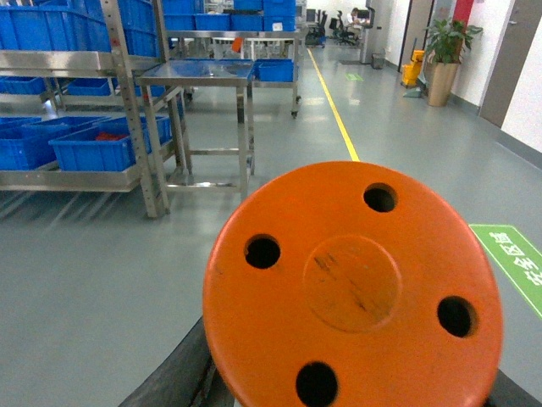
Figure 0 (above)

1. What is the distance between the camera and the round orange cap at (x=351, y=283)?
7.8 centimetres
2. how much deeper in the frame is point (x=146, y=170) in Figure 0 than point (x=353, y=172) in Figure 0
172.6 centimetres
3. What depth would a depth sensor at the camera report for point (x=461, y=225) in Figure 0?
8.1 centimetres
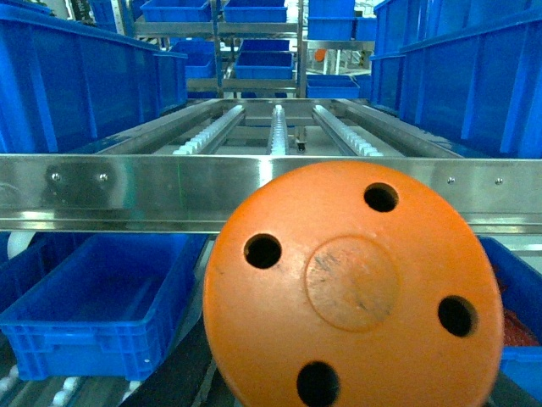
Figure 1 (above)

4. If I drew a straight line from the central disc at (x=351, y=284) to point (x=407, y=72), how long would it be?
78.9 centimetres
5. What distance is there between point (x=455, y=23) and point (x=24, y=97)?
85.9 centimetres
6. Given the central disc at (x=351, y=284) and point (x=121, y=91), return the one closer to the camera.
The central disc at (x=351, y=284)
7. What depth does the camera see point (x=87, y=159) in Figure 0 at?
167.5 centimetres
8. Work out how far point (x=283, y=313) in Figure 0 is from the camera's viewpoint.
7.7 centimetres
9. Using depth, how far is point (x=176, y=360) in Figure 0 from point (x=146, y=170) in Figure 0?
187.9 centimetres
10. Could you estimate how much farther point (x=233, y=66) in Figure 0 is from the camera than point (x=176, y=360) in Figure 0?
185.8 centimetres
